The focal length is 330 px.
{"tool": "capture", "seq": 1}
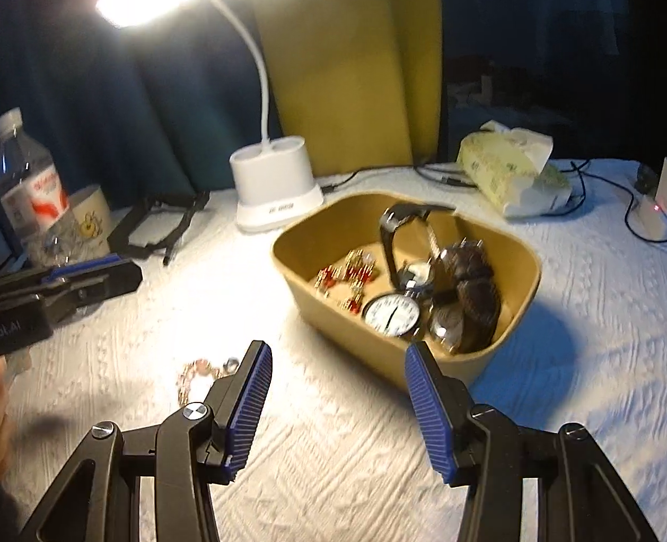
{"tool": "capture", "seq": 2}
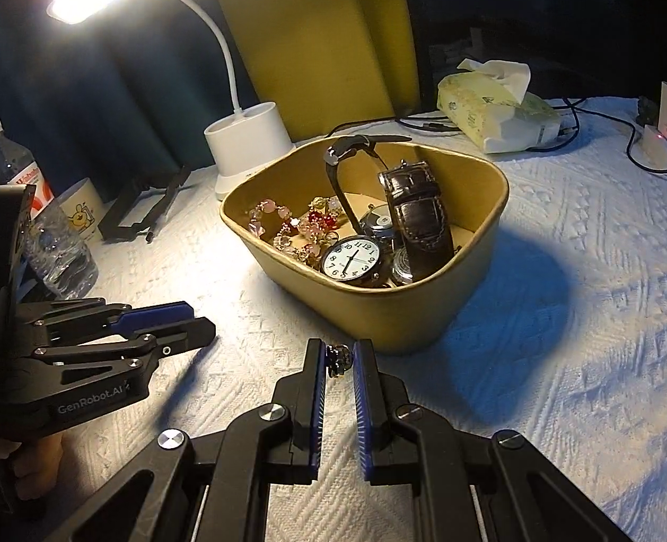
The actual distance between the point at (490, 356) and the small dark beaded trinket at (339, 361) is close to 72mm.
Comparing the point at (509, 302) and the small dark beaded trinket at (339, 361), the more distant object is the point at (509, 302).
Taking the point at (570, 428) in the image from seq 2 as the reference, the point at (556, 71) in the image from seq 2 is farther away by 235mm.
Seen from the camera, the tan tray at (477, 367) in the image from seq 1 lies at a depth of 141mm.
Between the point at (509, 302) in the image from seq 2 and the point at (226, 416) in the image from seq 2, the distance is 160mm.
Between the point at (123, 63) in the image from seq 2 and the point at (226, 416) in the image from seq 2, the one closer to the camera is the point at (226, 416) in the image from seq 2.
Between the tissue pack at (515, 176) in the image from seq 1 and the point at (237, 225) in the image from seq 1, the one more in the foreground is the tissue pack at (515, 176) in the image from seq 1.
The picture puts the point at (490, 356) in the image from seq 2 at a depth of 137mm.
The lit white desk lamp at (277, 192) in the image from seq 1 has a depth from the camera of 368mm.
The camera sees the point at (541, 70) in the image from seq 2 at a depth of 337mm.
